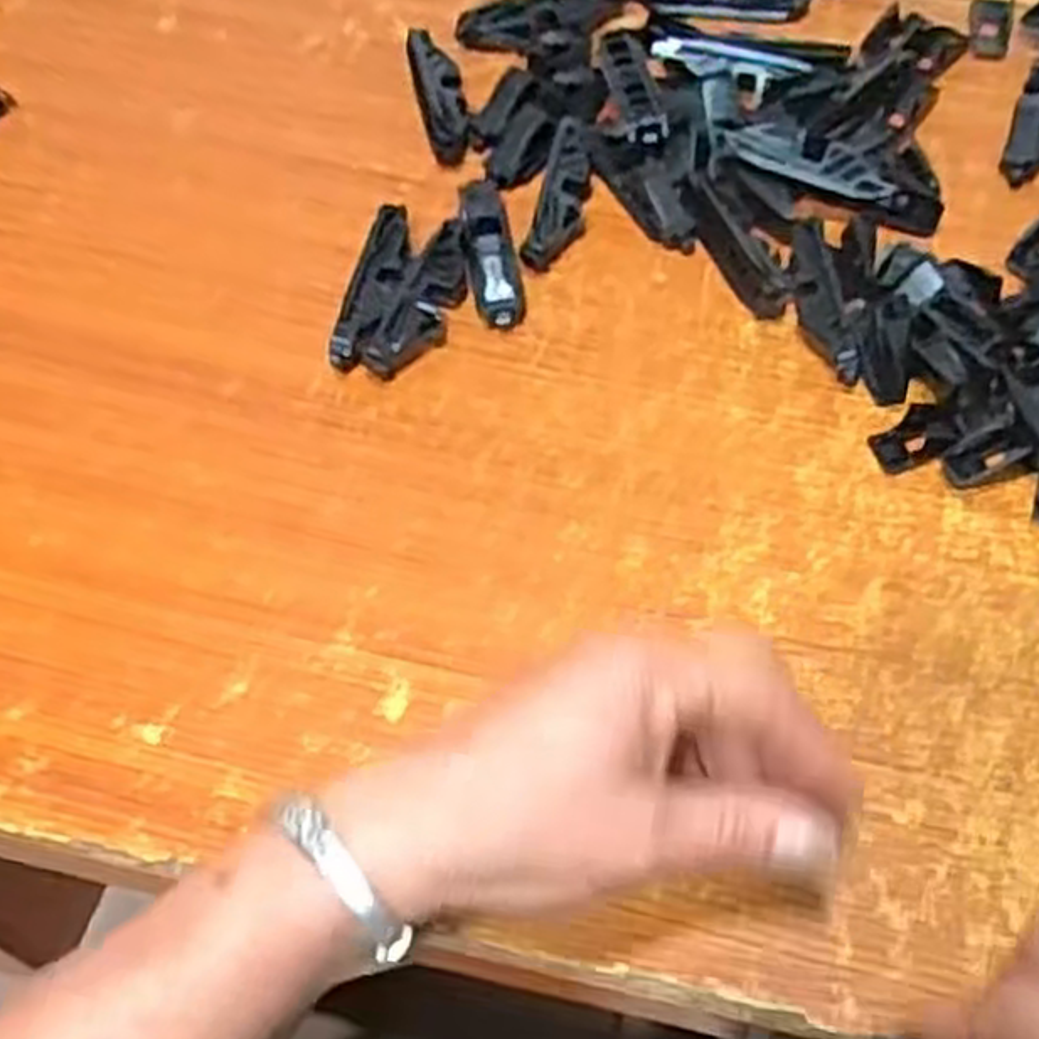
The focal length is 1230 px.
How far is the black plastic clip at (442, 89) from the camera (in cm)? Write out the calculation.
Endpoints: (422, 28), (456, 167)
Actual size: about 6.2 cm
Apparent size = sqrt((456 - 422)^2 + (167 - 28)^2) = 143 px
Distance = focal length * actual size / apparent size = 1230 * 6.2 / 143 = 53.3 cm
